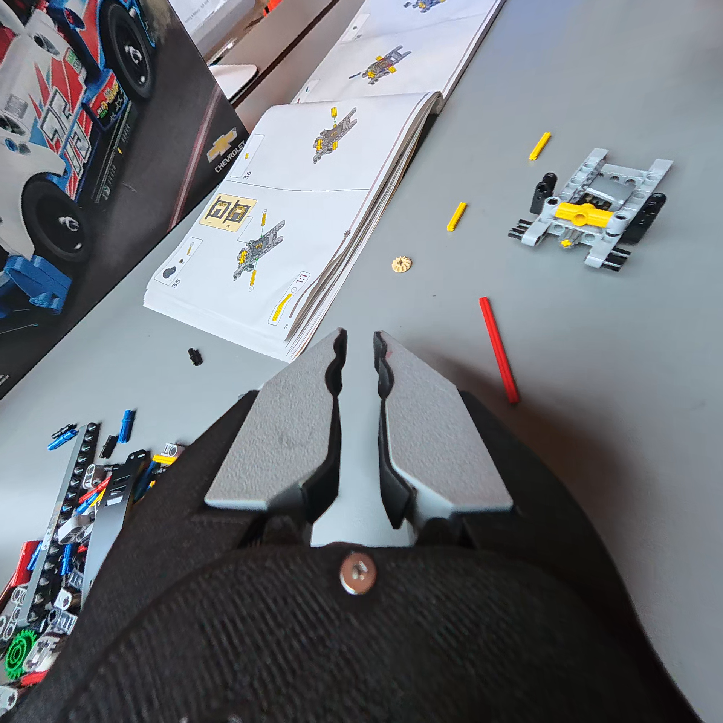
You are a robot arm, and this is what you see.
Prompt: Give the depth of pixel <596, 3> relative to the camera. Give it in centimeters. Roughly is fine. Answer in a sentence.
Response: Pixel <596, 3> is at a depth of 26 cm.

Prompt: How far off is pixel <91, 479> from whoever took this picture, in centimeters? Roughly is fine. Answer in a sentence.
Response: The z-distance from the camera to pixel <91, 479> is 21 cm.

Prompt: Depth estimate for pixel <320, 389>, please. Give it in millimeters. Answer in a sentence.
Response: Pixel <320, 389> lies at roughly 96 mm from the camera.

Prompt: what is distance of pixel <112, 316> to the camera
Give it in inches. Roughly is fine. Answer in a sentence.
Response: From the viewpoint of this photo, pixel <112, 316> is 12 in away.

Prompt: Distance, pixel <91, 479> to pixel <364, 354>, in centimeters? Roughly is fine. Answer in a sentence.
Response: The distance of pixel <91, 479> from pixel <364, 354> is about 20 cm.

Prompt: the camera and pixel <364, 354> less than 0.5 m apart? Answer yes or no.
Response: Yes.

